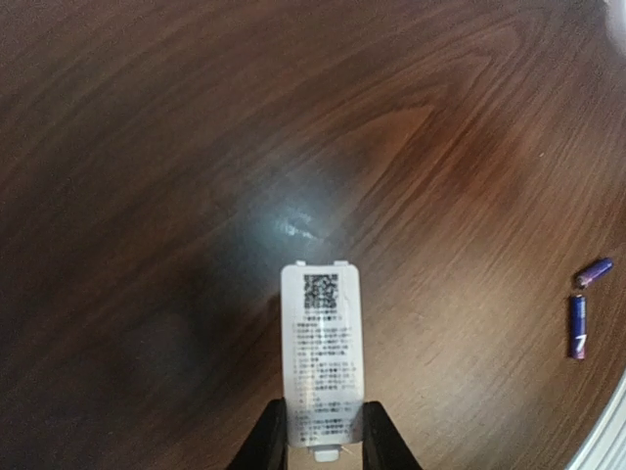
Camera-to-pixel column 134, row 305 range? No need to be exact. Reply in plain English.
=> Pixel column 134, row 305 sits 14 centimetres from the camera.
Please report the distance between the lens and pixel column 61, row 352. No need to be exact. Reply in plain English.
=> Relative to the camera, pixel column 61, row 352 sits at a depth of 13 centimetres.
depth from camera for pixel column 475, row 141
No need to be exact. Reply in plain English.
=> Seen from the camera, pixel column 475, row 141 lies at a depth of 18 centimetres.
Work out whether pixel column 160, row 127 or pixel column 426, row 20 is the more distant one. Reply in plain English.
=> Seen from the camera, of pixel column 160, row 127 and pixel column 426, row 20 the further one is pixel column 426, row 20.
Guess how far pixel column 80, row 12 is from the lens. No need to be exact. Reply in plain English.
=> The camera depth at pixel column 80, row 12 is 16 centimetres.
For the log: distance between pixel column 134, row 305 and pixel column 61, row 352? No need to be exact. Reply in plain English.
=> The distance from pixel column 134, row 305 to pixel column 61, row 352 is 5 centimetres.
